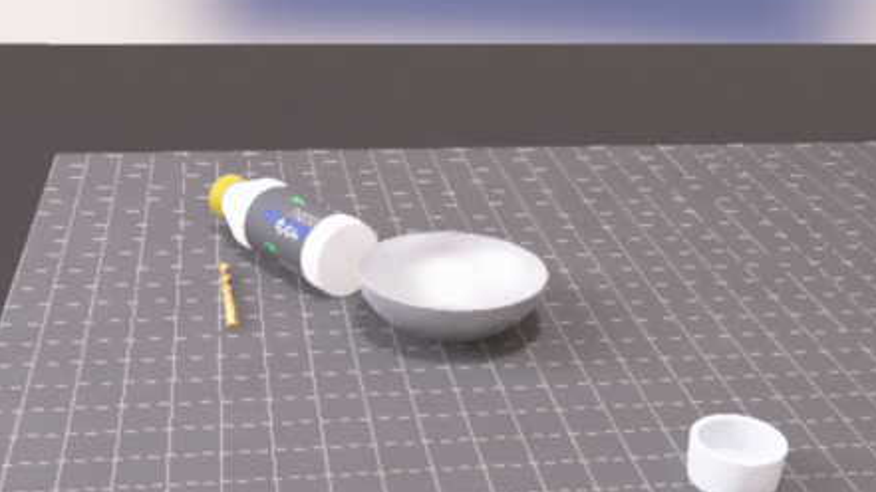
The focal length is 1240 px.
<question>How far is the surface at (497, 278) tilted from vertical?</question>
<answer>44°</answer>
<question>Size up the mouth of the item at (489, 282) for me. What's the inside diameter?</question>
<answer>108 mm</answer>
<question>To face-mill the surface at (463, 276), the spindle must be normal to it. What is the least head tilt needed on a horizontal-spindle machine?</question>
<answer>49°</answer>
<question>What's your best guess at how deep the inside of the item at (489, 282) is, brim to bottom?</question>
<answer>35 mm</answer>
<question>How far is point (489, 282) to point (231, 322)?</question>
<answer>159 mm</answer>
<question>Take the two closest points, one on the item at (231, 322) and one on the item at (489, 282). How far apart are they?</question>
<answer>74 mm</answer>
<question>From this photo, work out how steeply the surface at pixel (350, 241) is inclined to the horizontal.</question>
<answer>90°</answer>
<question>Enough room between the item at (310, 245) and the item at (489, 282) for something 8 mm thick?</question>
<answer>Yes</answer>
